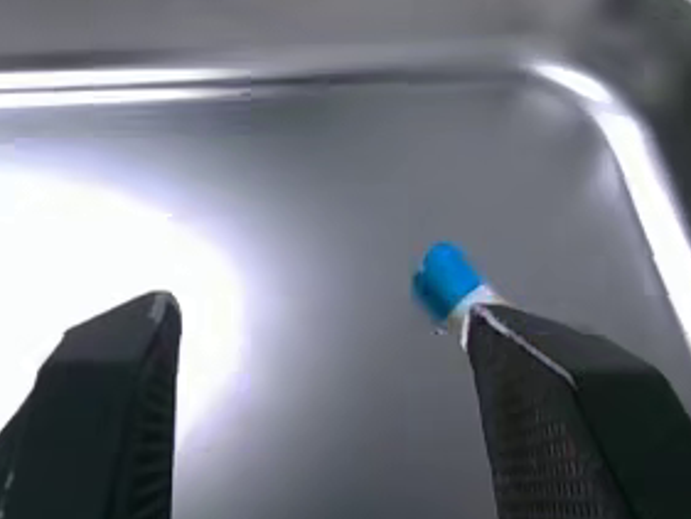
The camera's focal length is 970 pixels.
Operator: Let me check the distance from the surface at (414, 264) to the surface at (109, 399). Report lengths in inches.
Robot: 5 in.
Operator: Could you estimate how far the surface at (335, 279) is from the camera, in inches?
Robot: 7 in.
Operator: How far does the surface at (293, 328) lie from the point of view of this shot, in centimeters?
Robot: 17 cm.
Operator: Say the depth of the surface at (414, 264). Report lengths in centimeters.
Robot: 18 cm.
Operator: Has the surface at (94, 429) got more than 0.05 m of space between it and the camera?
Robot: Yes.
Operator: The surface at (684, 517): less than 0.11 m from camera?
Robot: Yes.
